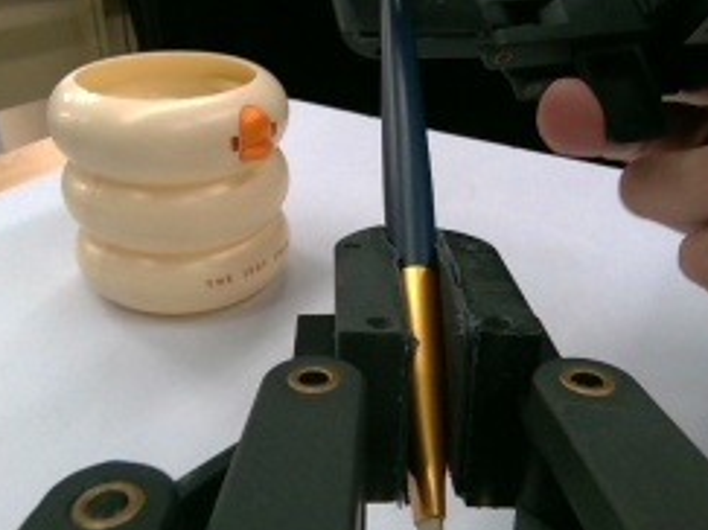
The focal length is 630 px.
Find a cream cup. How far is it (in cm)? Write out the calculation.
Pixel: (170, 179)
Opposite edges: (62, 183), (286, 183)
Apparent size = 286 − 62 = 224 px
True size ≈ 9.7 cm
Distance from the camera = focal length × true size ÷ apparent size = 630 × 9.7 ÷ 224 = 27.3 cm
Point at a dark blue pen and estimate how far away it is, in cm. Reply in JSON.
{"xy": [406, 187], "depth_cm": 11.2}
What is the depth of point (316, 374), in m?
0.077
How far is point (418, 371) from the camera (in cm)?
9.1
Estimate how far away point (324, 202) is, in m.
0.395
